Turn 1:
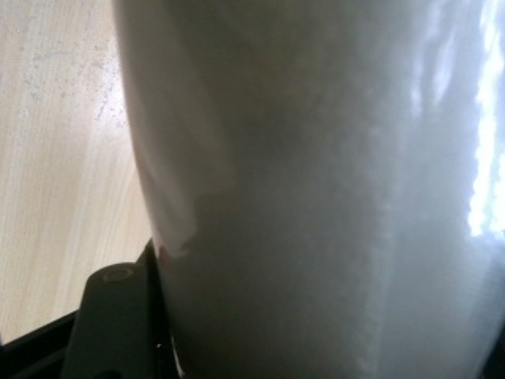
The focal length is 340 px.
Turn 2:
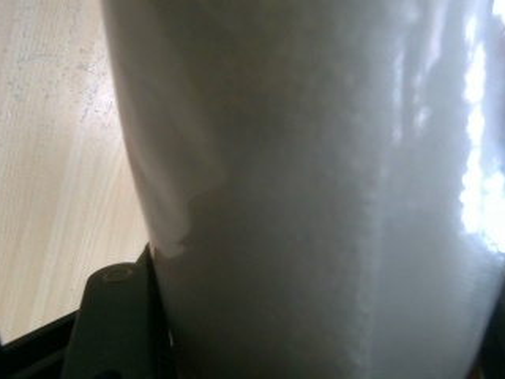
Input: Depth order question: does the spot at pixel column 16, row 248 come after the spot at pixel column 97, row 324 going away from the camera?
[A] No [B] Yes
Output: [B] Yes
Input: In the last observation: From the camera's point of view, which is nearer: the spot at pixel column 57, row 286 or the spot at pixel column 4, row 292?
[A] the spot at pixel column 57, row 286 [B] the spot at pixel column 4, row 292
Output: [B] the spot at pixel column 4, row 292
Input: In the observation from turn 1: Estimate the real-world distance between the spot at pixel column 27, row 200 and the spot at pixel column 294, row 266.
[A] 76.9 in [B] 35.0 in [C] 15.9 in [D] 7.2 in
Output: [D] 7.2 in
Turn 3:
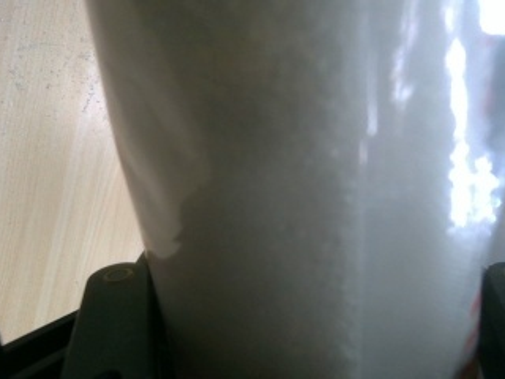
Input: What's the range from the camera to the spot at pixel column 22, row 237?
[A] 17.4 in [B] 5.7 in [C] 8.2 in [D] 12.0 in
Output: [C] 8.2 in
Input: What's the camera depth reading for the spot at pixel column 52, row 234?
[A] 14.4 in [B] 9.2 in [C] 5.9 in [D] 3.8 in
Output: [B] 9.2 in
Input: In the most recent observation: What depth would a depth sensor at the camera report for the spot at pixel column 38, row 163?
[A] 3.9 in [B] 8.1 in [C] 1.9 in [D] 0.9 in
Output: [B] 8.1 in
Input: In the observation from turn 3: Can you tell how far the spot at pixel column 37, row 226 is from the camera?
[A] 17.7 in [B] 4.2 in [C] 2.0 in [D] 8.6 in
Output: [D] 8.6 in
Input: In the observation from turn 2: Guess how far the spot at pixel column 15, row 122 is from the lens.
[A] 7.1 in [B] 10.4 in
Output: [A] 7.1 in
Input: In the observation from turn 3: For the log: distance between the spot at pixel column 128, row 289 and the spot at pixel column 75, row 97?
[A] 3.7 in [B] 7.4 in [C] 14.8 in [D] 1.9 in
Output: [B] 7.4 in
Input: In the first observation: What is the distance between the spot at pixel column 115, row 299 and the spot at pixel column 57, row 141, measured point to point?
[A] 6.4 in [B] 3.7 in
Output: [A] 6.4 in
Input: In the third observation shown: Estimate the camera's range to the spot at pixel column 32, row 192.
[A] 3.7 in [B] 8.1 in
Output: [B] 8.1 in
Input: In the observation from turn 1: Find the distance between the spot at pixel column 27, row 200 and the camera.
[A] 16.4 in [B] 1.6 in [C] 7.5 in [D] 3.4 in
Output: [C] 7.5 in
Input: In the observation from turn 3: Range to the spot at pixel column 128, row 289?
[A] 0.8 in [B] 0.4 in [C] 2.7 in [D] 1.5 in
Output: [C] 2.7 in
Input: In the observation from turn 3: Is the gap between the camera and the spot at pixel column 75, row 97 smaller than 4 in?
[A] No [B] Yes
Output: [A] No
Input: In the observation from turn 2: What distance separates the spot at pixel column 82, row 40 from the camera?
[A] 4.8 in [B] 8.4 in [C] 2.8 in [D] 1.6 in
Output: [B] 8.4 in
